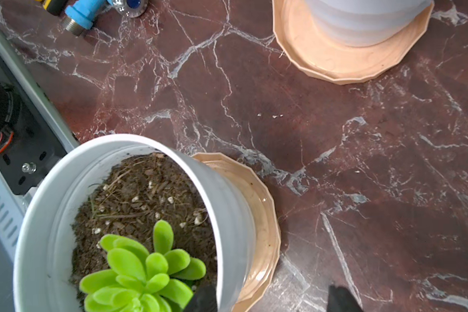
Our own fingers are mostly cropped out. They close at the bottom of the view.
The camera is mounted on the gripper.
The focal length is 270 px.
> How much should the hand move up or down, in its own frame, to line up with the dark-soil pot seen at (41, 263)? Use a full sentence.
In the gripper's frame, the vertical correction needed to align with the dark-soil pot seen at (41, 263) is 44 mm down.
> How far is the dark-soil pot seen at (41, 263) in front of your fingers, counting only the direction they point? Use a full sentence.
The along-axis distance from the fingertips to the dark-soil pot seen at (41, 263) works out to 52 mm.
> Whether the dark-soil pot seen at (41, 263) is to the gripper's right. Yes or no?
No.
